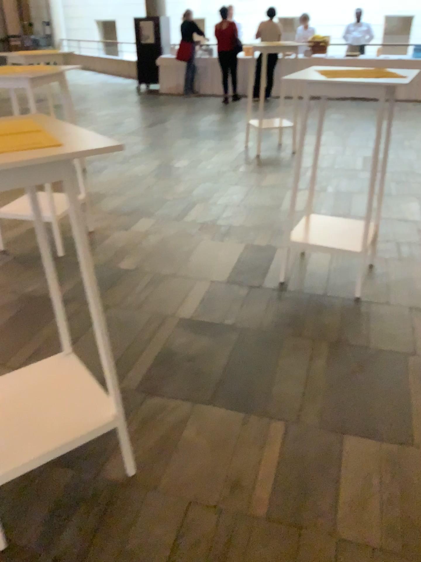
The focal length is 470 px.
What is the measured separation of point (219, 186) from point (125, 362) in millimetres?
2743

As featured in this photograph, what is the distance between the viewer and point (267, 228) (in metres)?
3.70

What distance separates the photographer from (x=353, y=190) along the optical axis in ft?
14.3

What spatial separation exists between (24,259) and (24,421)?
202 centimetres

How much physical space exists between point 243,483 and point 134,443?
1.50ft

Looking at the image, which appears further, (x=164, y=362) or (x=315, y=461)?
(x=164, y=362)

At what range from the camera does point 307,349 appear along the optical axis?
7.79ft

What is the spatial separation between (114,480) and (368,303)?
173 cm

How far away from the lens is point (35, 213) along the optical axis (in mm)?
1713

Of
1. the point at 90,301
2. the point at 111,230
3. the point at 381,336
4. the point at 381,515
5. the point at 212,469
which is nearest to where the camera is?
the point at 90,301

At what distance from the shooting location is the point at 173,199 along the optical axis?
433 centimetres

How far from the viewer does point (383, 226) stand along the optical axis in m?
3.66

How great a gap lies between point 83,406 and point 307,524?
2.77 feet

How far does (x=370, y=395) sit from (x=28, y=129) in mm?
1701

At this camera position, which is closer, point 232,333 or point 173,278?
point 232,333

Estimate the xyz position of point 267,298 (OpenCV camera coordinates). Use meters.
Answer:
(0.33, 0.11, 2.80)

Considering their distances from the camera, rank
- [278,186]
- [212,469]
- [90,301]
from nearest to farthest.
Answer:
[90,301] < [212,469] < [278,186]

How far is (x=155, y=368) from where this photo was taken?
7.37 ft

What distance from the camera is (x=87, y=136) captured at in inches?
51.3

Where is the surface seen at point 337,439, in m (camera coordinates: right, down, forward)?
(0.50, 0.63, 1.86)

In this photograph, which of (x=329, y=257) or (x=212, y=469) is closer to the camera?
(x=212, y=469)

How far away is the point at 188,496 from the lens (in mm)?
1642

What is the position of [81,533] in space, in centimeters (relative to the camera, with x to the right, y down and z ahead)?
(-42, 82, 153)
